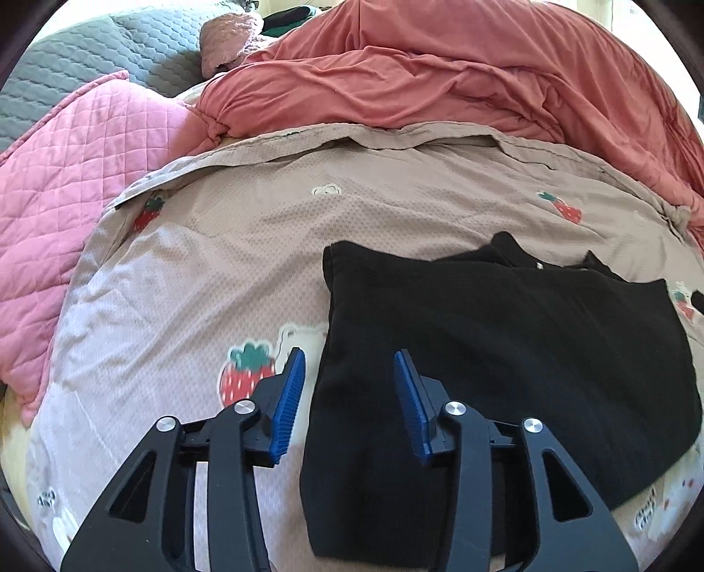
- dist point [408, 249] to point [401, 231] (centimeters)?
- 2.2 cm.
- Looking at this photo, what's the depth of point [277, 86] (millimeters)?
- 356 mm.
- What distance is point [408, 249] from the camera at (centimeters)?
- 23.9 cm.
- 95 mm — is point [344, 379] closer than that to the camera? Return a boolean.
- False
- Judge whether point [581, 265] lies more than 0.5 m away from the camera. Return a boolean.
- False
